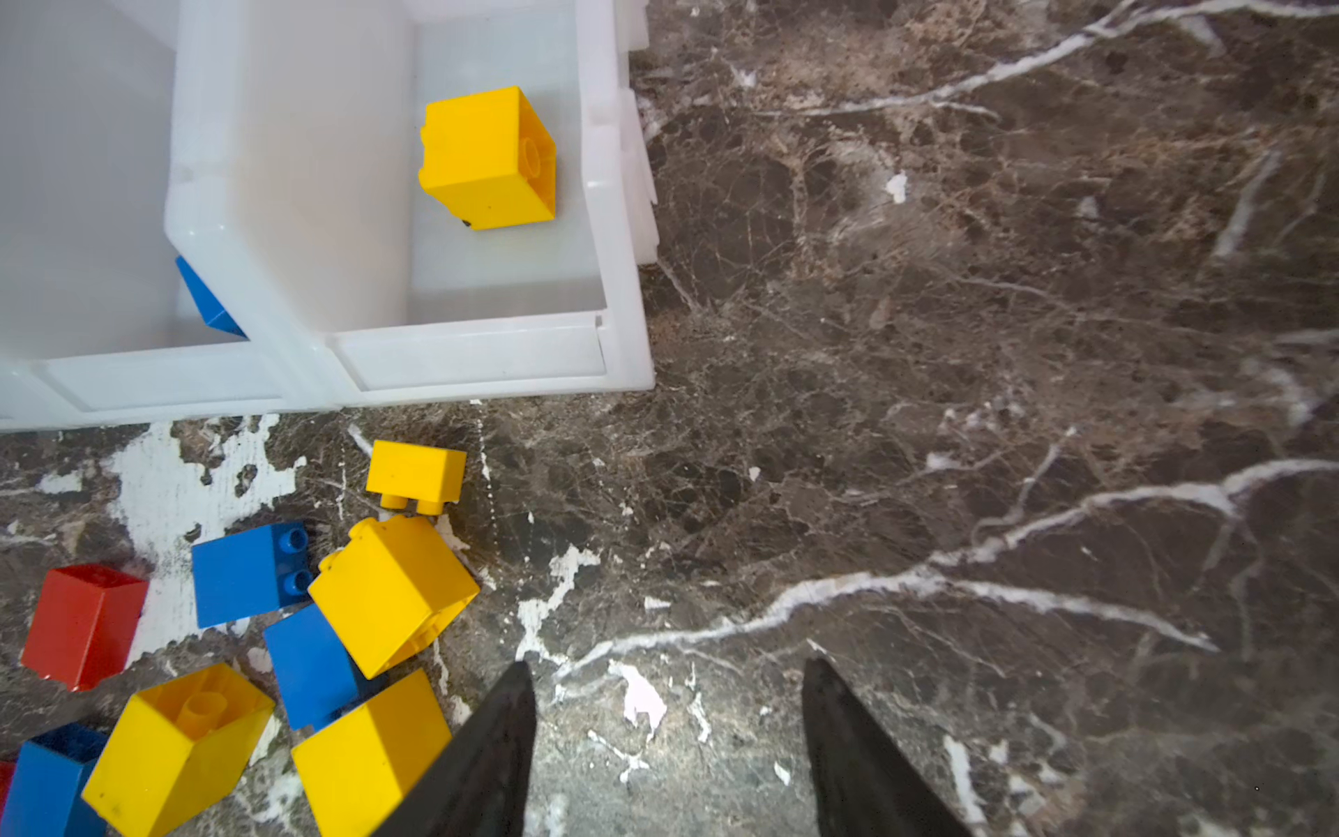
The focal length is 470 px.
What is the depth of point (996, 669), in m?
0.164
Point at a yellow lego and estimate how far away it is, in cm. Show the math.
Location: (490, 152)
Edge pixels: (420, 170), (555, 150)
Apparent span = sqrt((555 - 420)^2 + (170 - 150)^2) = 136 px
True span ≈ 5.2 cm
Depth = focal length * true span / apparent span = 470 * 5.2 / 136 = 18.0 cm
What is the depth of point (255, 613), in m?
0.186
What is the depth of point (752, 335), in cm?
18.7
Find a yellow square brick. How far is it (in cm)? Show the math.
Location: (411, 472)
Edge pixels: (369, 471), (461, 485)
Apparent span = sqrt((461 - 369)^2 + (485 - 471)^2) = 93 px
True span ≈ 3.5 cm
Depth = focal length * true span / apparent span = 470 * 3.5 / 93 = 17.7 cm
